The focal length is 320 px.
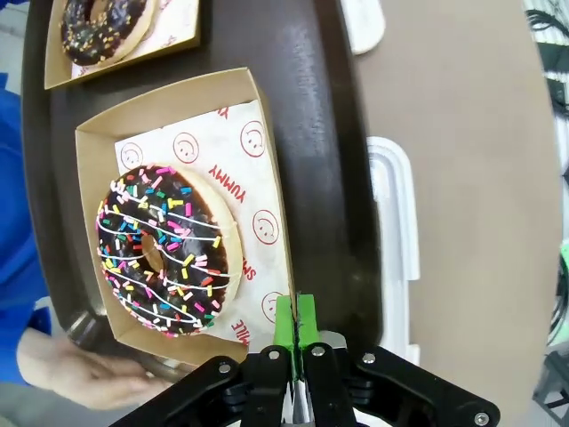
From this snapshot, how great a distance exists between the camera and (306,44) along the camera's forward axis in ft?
0.609

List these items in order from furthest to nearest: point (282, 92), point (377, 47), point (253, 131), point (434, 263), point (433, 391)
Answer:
1. point (434, 263)
2. point (377, 47)
3. point (282, 92)
4. point (253, 131)
5. point (433, 391)

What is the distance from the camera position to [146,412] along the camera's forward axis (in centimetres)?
7.3

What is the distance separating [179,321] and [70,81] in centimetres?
20.1

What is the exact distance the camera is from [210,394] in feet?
0.277

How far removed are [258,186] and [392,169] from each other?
0.810ft

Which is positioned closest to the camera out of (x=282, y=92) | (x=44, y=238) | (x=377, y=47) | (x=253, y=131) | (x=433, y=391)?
(x=433, y=391)

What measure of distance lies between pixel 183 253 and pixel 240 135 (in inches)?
2.70

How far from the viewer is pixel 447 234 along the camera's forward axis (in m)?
0.386

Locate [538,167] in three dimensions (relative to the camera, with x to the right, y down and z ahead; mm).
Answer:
(359, -71, 349)

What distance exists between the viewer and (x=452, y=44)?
1.134 ft

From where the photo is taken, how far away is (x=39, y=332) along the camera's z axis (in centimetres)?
25.8

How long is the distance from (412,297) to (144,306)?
1.153 ft

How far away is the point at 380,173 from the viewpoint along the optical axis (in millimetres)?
376

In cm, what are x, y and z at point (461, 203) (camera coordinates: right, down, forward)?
(23.3, -1.9, 37.7)

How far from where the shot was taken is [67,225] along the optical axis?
24.3 centimetres

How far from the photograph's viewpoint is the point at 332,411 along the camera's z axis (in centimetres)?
7.1

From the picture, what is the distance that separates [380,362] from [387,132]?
1.117 feet

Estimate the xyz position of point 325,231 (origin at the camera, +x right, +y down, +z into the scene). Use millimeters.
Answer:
(26, 9, 199)

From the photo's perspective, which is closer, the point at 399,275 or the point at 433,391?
the point at 433,391

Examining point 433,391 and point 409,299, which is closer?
point 433,391

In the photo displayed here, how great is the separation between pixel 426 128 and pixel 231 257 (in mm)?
324
